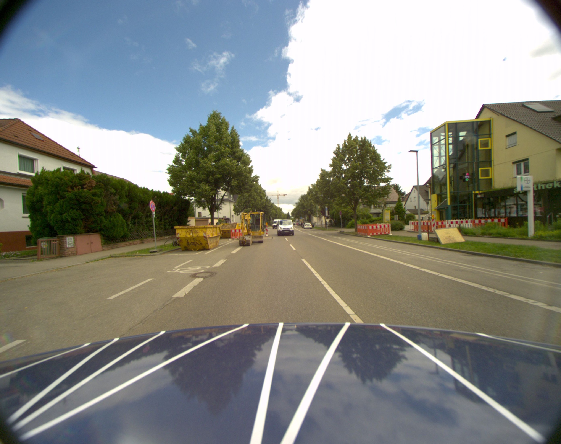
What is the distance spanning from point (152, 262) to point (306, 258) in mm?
7222

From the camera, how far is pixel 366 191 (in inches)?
812

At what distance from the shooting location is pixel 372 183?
67.7 feet

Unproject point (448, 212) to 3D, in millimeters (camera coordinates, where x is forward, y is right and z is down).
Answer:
(19037, 16182, -1158)

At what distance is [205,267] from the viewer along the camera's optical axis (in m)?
7.75

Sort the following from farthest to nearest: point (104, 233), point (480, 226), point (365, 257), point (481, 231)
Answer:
point (480, 226)
point (481, 231)
point (104, 233)
point (365, 257)

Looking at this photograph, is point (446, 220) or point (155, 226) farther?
point (446, 220)

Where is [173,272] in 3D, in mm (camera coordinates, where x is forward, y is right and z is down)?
(7147, -3917, 1738)

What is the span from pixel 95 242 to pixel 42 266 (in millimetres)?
3344

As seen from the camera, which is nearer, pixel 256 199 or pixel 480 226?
pixel 480 226

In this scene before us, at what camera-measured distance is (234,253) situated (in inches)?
433

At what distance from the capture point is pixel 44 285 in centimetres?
586

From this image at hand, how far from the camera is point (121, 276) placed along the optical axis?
264 inches

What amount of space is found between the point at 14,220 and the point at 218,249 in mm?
12753

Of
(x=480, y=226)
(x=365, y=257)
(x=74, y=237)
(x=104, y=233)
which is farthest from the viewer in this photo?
(x=480, y=226)

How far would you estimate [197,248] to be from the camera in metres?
11.7

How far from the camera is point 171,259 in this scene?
32.3 ft

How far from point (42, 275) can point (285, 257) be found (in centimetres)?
909

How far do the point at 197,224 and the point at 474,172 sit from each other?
3800 cm

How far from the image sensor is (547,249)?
28.2 feet

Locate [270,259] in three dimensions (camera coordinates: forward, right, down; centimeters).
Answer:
(910, -51, 163)

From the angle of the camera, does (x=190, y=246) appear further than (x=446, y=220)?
No

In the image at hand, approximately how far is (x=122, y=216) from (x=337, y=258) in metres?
14.4
